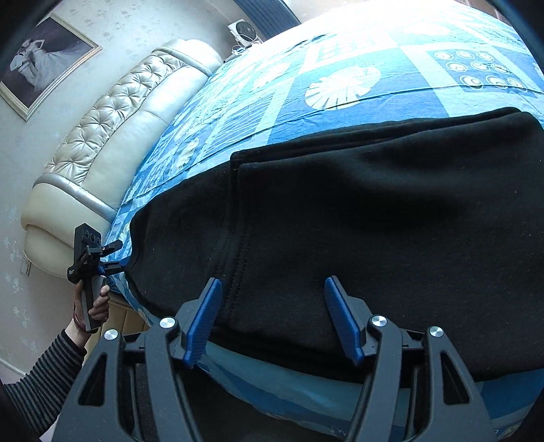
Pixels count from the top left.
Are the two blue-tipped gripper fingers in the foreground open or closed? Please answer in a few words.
They are open.
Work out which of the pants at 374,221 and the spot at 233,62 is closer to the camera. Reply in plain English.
Between the pants at 374,221 and the spot at 233,62, the one that comes first in depth is the pants at 374,221.
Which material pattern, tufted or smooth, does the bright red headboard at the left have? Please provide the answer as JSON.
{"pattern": "tufted", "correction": "The headboard is cream or off-white, not bright red."}
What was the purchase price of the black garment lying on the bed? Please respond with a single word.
Indeterminable
